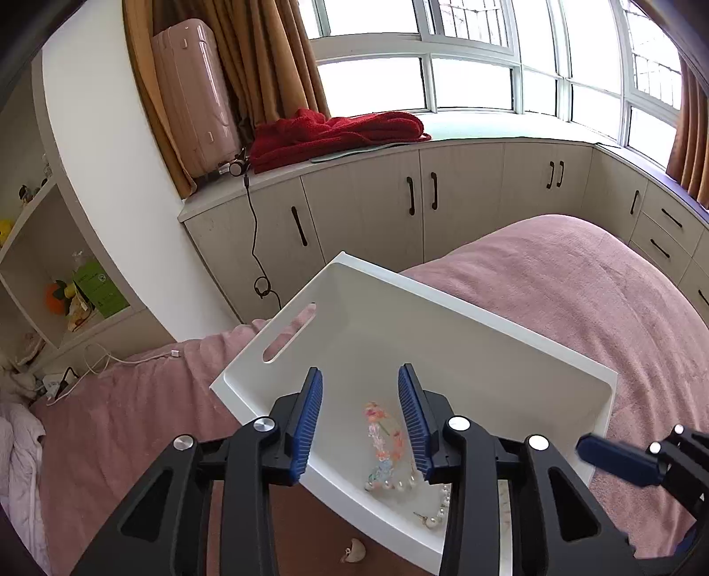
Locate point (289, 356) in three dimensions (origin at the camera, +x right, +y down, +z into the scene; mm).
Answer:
(-70, 53, 274)

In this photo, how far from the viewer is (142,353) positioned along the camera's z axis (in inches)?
16.21

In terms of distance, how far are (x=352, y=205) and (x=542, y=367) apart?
0.69 m

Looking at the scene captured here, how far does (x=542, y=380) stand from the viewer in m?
0.18

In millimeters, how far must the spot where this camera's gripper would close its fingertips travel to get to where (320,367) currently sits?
187

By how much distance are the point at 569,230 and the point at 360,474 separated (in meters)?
0.50

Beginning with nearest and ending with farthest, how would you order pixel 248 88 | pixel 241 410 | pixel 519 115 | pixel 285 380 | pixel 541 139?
pixel 241 410 < pixel 285 380 < pixel 248 88 < pixel 541 139 < pixel 519 115

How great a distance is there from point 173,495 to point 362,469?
0.22m

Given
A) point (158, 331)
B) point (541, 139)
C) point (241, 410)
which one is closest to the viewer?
point (241, 410)

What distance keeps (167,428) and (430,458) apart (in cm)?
37.0

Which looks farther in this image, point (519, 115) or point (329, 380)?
point (519, 115)

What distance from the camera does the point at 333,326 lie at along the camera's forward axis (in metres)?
0.31

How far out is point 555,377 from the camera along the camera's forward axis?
17.0 centimetres

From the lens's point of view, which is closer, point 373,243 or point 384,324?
point 384,324

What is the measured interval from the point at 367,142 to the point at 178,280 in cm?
60.9

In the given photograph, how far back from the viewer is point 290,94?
72.7cm

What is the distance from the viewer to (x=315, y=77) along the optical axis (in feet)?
2.68

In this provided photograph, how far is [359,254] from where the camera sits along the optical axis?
2.904ft

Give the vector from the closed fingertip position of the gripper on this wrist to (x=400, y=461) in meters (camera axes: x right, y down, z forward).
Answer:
(0.041, 0.114, 0.096)

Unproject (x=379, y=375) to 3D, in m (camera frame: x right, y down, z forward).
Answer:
(0.025, 0.076, 0.291)

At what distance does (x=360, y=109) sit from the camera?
42.24 inches

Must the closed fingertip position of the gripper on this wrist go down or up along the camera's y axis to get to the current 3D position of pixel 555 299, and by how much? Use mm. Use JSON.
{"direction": "up", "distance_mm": 43}

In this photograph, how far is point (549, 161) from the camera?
0.80 meters

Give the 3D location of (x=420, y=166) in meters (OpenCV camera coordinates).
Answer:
(0.190, -0.416, 0.722)

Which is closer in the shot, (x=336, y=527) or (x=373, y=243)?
(x=336, y=527)

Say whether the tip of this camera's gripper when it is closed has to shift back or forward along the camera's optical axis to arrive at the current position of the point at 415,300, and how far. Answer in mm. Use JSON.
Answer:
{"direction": "forward", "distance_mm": 99}
